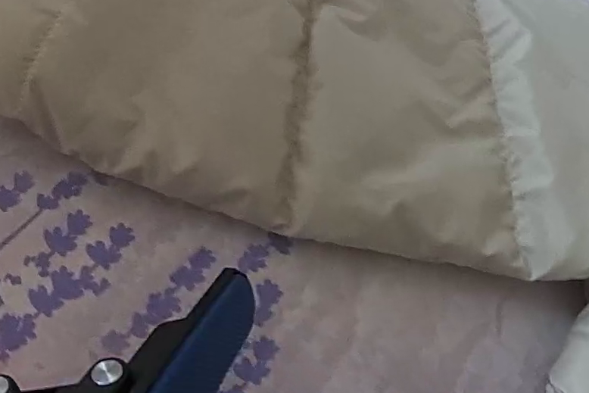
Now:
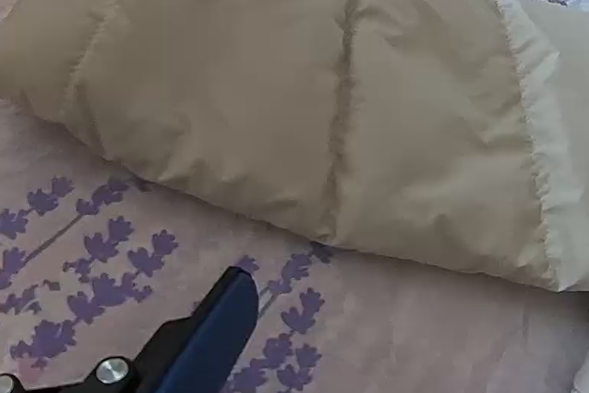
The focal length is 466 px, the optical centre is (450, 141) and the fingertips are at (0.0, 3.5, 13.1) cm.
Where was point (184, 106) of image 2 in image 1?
[138, 98]
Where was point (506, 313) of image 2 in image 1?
[478, 304]
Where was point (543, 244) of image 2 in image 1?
[514, 231]
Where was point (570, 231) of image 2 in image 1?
[542, 217]
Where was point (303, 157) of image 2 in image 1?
[257, 145]
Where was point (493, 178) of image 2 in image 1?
[460, 163]
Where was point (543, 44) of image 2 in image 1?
[514, 26]
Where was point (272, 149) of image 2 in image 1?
[225, 138]
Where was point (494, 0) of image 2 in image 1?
out of view
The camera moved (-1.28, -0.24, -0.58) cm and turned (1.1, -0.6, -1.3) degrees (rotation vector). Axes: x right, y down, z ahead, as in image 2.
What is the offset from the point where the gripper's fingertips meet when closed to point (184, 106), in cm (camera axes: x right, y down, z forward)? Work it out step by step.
In image 1: (138, 98)
Lens distortion: too large to triangulate
Estimated depth ≈ 12.8 cm
Right of the camera ≈ -8.3 cm
Down from the camera ≈ -1.1 cm
Offset = (right, down, depth) - fingertips = (-8.3, -1.1, 12.8) - (0.0, 3.5, 13.1) = (-8.3, -4.6, -0.3) cm
Would the fingertips close on that exact spot? no
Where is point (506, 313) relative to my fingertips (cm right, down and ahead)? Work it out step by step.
In image 1: (478, 304)
Lens distortion: too large to triangulate
Estimated depth ≈ 19.6 cm
Right of the camera ≈ 2.5 cm
Down from the camera ≈ 7.6 cm
Offset = (right, down, depth) - fingertips = (2.5, 7.6, 19.6) - (0.0, 3.5, 13.1) = (2.5, 4.1, 6.5) cm
Would the fingertips close on that exact spot? no
